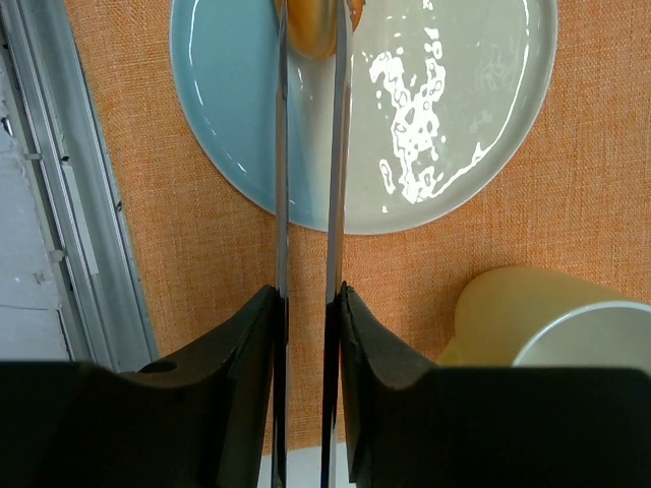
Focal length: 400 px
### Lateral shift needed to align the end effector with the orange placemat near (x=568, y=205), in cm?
right by 15.2

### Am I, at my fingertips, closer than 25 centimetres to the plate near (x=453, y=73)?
yes

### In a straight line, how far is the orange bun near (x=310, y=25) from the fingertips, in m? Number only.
0.124

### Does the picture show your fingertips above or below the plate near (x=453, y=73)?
below

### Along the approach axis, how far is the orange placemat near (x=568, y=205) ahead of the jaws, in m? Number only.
0.091

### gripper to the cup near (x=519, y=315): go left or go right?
right

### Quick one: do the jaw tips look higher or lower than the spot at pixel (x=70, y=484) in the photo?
higher

